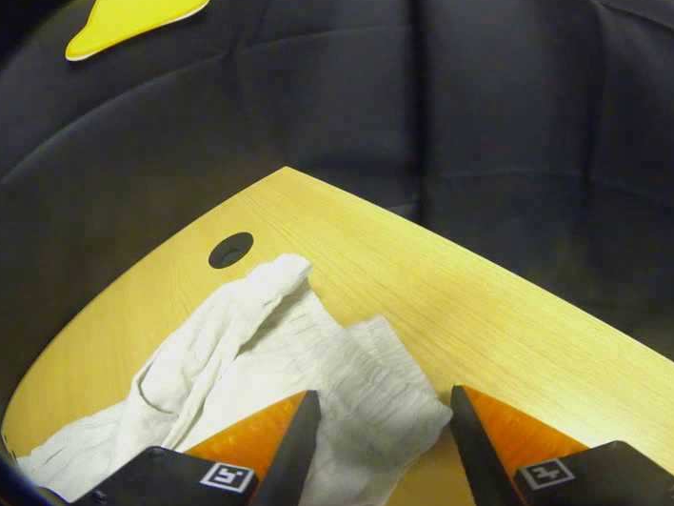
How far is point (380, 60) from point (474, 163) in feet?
0.849

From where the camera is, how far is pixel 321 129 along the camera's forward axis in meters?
0.458

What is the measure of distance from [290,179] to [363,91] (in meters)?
0.208

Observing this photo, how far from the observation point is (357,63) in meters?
0.397

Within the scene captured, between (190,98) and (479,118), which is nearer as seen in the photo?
(190,98)

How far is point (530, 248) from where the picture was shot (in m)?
0.476

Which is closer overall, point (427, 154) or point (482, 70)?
point (482, 70)

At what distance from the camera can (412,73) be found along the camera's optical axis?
426mm

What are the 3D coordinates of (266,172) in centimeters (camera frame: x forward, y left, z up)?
(47.1, 11.7, 14.7)

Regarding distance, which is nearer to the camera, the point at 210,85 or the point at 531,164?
the point at 210,85

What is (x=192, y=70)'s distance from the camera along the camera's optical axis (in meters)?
0.274

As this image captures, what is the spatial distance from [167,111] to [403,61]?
37.2 centimetres

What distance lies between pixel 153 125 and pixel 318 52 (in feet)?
0.832

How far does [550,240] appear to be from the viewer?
448 mm

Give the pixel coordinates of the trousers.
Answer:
(298, 364)

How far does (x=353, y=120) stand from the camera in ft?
1.554

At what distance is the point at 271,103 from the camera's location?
379 mm

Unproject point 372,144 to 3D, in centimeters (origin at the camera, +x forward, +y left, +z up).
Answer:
(51.9, -6.0, 22.4)
